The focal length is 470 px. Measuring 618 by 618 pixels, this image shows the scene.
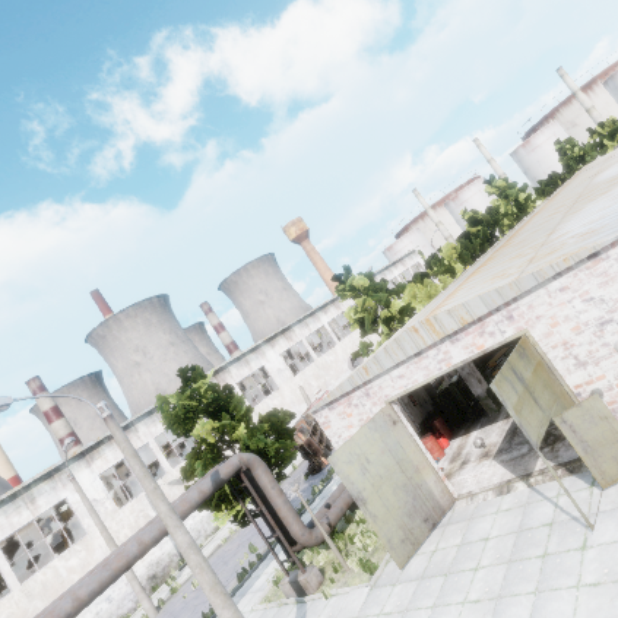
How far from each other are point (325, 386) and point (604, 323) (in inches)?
1519

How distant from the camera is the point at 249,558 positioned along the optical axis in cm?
2599

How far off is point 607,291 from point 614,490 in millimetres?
4807

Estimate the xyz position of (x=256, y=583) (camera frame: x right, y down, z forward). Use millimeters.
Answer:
(-2026, 11659, 22212)

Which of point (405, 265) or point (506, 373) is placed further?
point (405, 265)

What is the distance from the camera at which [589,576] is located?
9584 millimetres

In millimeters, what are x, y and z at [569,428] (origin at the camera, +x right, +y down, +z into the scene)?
(6425, 2919, 11181)

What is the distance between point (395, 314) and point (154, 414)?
19.9 metres

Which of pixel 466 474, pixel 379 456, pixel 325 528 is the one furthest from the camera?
pixel 325 528

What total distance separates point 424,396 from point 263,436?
24.8 feet

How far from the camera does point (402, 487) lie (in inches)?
606

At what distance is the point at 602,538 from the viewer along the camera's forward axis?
10139 mm

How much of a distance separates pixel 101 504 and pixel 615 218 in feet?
110

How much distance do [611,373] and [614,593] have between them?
4.88 metres

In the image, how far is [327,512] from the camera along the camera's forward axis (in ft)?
64.3

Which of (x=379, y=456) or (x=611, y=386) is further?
(x=379, y=456)

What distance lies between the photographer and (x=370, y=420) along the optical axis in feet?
51.5

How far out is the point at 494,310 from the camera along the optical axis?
12.6 meters

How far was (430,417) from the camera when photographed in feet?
72.6

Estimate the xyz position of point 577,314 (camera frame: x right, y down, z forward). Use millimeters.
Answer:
(6931, 154, 11327)

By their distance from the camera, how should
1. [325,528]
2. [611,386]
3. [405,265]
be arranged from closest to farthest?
[611,386] < [325,528] < [405,265]

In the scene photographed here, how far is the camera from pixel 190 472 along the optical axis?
20267 millimetres
